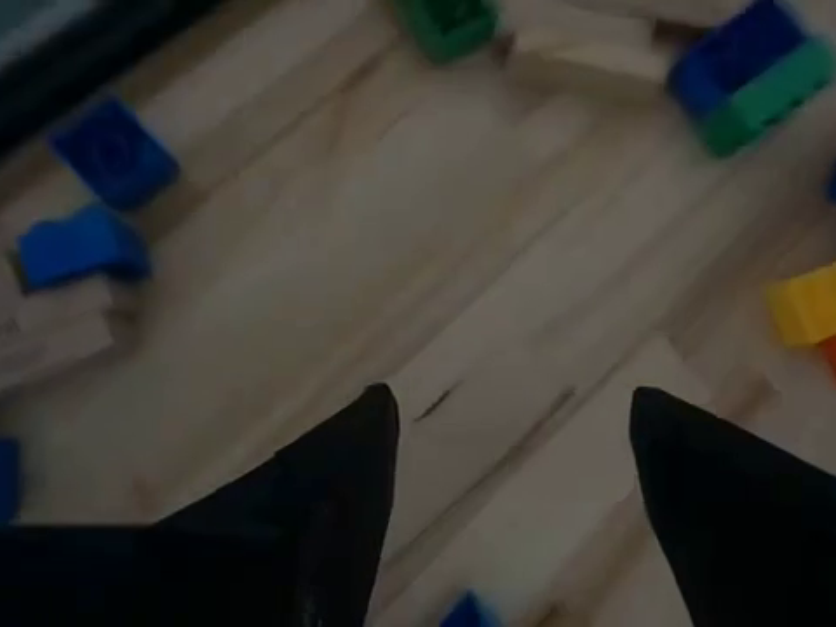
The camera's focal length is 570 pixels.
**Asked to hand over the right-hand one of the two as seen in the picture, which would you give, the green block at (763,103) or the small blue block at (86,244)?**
the green block

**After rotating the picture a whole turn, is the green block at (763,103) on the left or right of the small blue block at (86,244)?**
right

